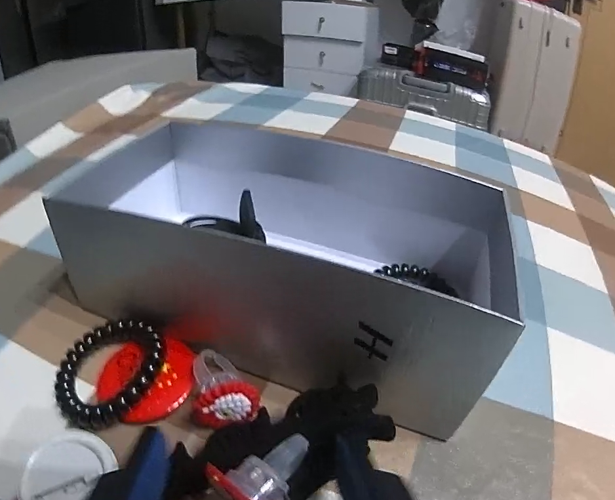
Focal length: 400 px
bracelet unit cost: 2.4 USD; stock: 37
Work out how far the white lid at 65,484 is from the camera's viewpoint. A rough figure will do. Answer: 0.10 meters
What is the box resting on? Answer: It rests on a table covered with a checked cloth in brown, blue and white.
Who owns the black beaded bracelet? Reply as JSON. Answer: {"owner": null, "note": "can't tell from the photo"}
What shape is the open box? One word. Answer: Rectangular
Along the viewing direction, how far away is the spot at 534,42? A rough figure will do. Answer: 1.19 meters
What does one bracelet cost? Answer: 2.4 USD each
